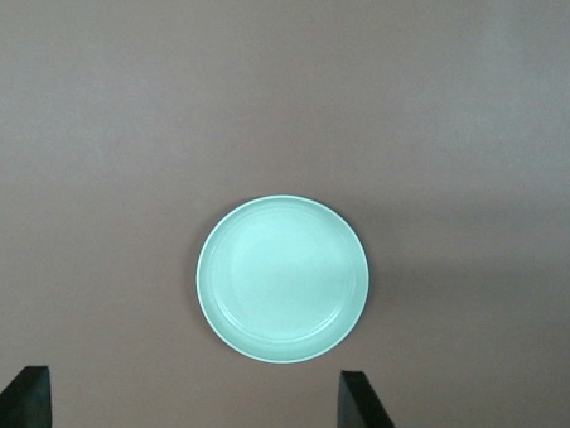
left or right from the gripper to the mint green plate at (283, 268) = Right.
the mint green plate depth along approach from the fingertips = 17 inches.
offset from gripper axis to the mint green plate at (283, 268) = Right 3 inches, down 2 inches.
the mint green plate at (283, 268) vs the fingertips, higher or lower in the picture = Higher.
